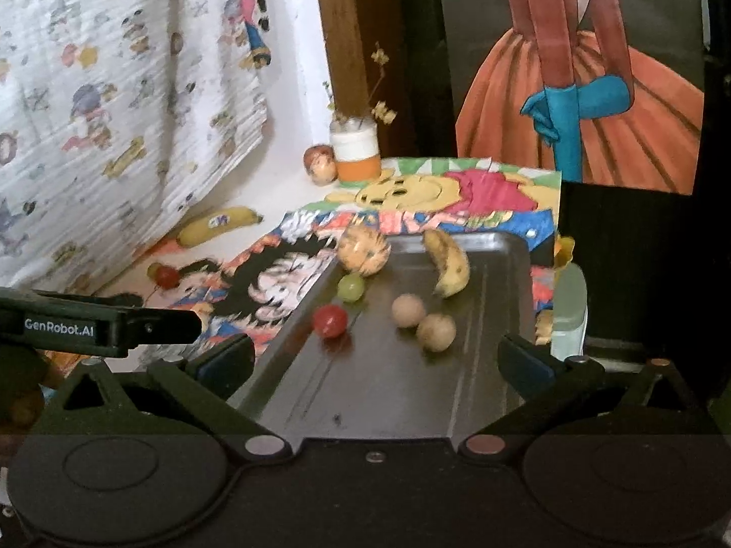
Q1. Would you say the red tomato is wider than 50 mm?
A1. Nope

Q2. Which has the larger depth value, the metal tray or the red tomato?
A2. The red tomato

